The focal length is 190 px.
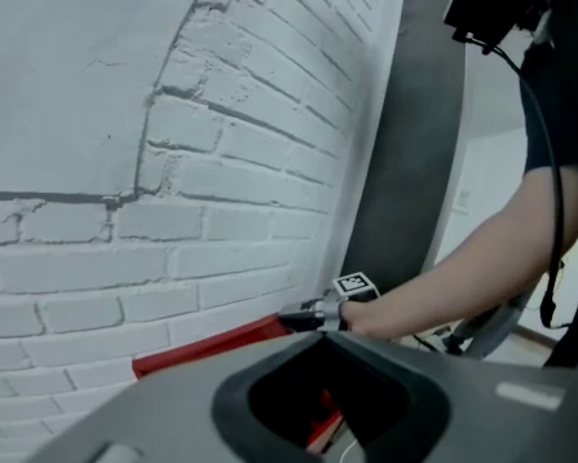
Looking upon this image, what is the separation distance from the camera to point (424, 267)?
380 mm

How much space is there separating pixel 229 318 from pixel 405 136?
551 millimetres

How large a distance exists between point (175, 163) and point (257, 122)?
0.441 ft

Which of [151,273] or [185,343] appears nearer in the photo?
[151,273]

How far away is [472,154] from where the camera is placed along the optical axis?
6.325 ft

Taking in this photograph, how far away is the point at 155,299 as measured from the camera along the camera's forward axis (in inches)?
9.81

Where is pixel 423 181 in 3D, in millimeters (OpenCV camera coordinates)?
(292, -113, 363)

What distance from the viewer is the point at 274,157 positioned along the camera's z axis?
1.039ft

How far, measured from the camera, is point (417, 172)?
1.222ft

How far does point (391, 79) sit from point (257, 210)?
19.22 inches

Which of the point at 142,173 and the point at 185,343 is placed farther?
the point at 185,343

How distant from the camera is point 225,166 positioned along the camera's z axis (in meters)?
0.269

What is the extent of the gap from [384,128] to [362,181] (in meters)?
0.149

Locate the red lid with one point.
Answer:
(210, 349)

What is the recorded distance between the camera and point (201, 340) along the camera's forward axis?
1.037 ft

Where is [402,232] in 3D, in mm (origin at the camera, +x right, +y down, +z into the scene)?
(259, 0, 400)

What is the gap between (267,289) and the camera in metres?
0.395

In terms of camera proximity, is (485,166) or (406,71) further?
(485,166)
